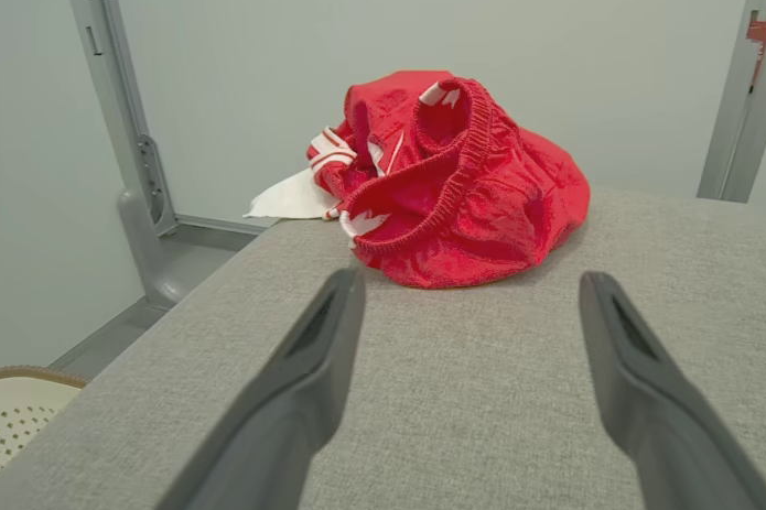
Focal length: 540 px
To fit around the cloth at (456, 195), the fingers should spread 13.5 centimetres.
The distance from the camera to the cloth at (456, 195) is 33.9 centimetres.
